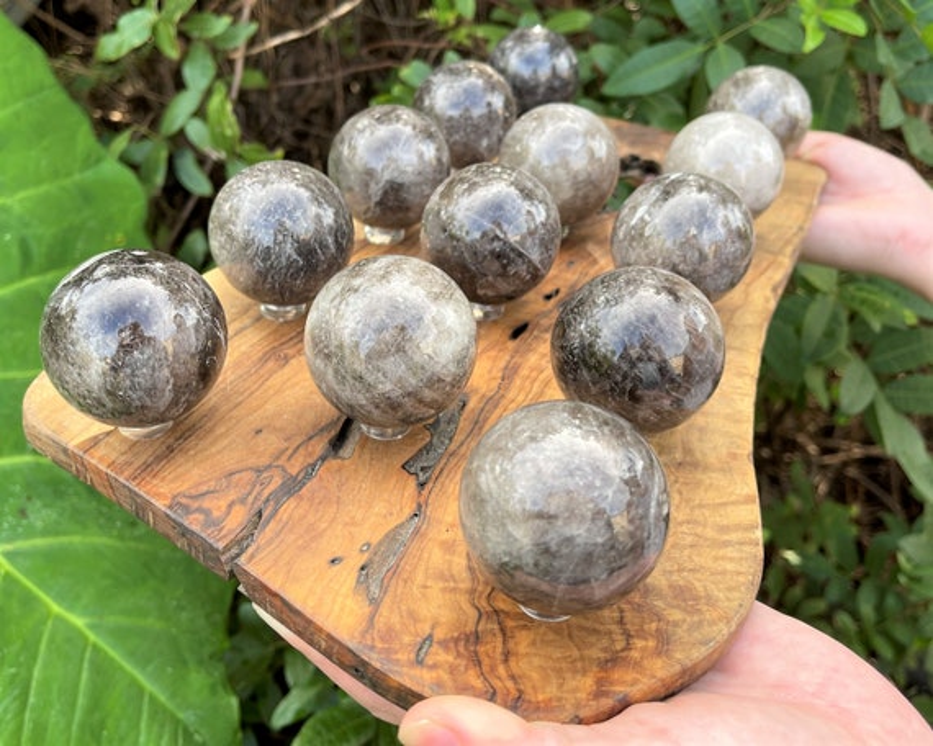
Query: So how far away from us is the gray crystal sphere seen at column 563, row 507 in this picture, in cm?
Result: about 32.7cm
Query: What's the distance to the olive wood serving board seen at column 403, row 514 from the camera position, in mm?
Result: about 380mm
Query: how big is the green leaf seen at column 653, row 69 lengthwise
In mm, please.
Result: about 45mm
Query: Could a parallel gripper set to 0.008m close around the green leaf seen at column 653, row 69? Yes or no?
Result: no
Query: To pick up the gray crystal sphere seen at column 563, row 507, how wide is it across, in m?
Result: about 0.054m
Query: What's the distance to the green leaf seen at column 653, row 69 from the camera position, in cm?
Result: about 54.8cm
